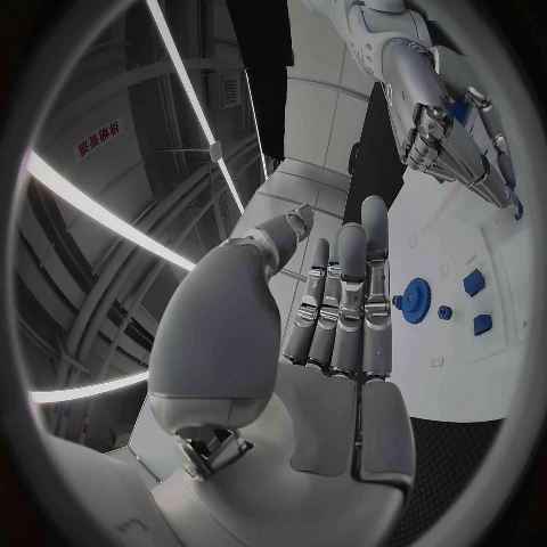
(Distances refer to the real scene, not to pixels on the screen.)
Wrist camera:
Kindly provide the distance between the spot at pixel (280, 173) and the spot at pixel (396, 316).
Around 227.7 cm
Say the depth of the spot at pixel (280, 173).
Around 213.1 cm
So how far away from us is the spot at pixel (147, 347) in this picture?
Around 173.8 cm
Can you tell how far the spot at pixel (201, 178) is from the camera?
Around 208.1 cm
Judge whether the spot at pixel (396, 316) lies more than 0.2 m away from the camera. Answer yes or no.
Yes
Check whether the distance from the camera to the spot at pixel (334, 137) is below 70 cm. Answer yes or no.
No
